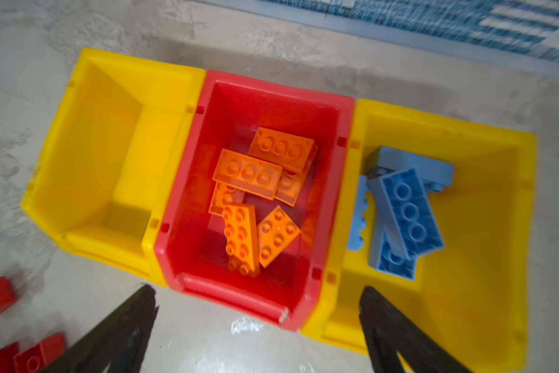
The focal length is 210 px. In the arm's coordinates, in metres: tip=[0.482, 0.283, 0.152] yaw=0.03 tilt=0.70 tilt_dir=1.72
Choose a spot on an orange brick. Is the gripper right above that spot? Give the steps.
Orange brick: pixel (276, 146)
Spot straight below the gripper: (267, 265)
Error right in the image ≈ 0.012 m
Error up in the image ≈ 0.111 m
Image right, in the arm's axes = (cos(yaw), sin(yaw)) = (cos(0.03), sin(0.03)) = (1.000, 0.030)
Image up, in the arm's axes = (-sin(yaw), cos(yaw)) = (-0.030, 1.000)
Move = error right × image right + error up × image up = 0.012 × (1.000, 0.030) + 0.111 × (-0.030, 1.000) = (0.009, 0.111) m
Target = tip + move = (0.482, 0.283) + (0.009, 0.111) = (0.491, 0.394) m
Distance to move = √(0.009² + 0.111²) = 0.111 m
Lined up (within 0.02 m)? 0.111 ≥ 0.02, so no
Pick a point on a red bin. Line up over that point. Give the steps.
Red bin: pixel (243, 104)
Spot straight below the gripper: (267, 265)
Error right in the image ≈ -0.017 m
Error up in the image ≈ 0.138 m
Image right, in the arm's axes = (cos(yaw), sin(yaw)) = (cos(0.03), sin(0.03)) = (1.000, 0.030)
Image up, in the arm's axes = (-sin(yaw), cos(yaw)) = (-0.030, 1.000)
Move = error right × image right + error up × image up = -0.017 × (1.000, 0.030) + 0.138 × (-0.030, 1.000) = (-0.021, 0.137) m
Target = tip + move = (0.482, 0.283) + (-0.021, 0.137) = (0.461, 0.420) m
Distance to move = √((-0.021)² + 0.137²) = 0.139 m
Lined up already (within 0.02 m)? 0.139 ≥ 0.02, so no
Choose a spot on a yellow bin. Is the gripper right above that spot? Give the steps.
Yellow bin: pixel (102, 180)
Spot straight below the gripper: (267, 265)
Error right in the image ≈ -0.177 m
Error up in the image ≈ 0.083 m
Image right, in the arm's axes = (cos(yaw), sin(yaw)) = (cos(0.03), sin(0.03)) = (1.000, 0.030)
Image up, in the arm's axes = (-sin(yaw), cos(yaw)) = (-0.030, 1.000)
Move = error right × image right + error up × image up = -0.177 × (1.000, 0.030) + 0.083 × (-0.030, 1.000) = (-0.179, 0.078) m
Target = tip + move = (0.482, 0.283) + (-0.179, 0.078) = (0.303, 0.361) m
Distance to move = √((-0.179)² + 0.078²) = 0.195 m
Lined up (within 0.02 m)? 0.195 ≥ 0.02, so no
